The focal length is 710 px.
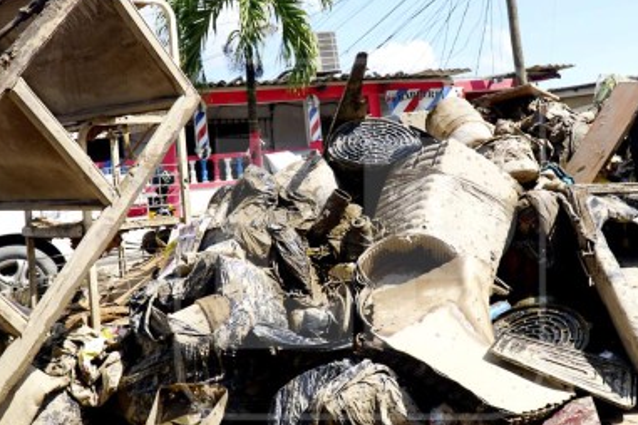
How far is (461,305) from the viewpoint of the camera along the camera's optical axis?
12.3ft

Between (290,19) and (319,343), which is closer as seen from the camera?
(319,343)

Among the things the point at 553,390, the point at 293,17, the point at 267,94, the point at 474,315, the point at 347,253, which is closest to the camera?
the point at 553,390

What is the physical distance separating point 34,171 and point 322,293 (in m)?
1.79

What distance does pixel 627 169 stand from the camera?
20.5 feet

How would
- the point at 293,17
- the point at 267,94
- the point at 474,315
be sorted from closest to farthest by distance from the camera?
1. the point at 474,315
2. the point at 293,17
3. the point at 267,94

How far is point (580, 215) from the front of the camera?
438 centimetres

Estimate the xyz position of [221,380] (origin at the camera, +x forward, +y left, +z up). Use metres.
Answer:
(3.77, 0.50, -0.87)

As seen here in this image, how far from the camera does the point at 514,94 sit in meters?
7.77

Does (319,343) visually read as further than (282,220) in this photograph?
No

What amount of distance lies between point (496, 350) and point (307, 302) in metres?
1.28

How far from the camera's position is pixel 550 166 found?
569 centimetres

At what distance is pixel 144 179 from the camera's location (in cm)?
345

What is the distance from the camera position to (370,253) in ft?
13.4

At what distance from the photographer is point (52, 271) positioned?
6020mm

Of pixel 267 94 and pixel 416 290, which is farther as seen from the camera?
pixel 267 94

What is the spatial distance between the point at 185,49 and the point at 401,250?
5.89 meters

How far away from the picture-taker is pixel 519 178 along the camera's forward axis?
5147 millimetres

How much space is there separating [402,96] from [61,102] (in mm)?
10057

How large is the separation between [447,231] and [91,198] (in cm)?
199

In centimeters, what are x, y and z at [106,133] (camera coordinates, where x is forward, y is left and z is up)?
(509, 149, 56)

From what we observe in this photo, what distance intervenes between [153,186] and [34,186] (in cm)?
255

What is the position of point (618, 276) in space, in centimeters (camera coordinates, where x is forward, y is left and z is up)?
(387, -165, -35)
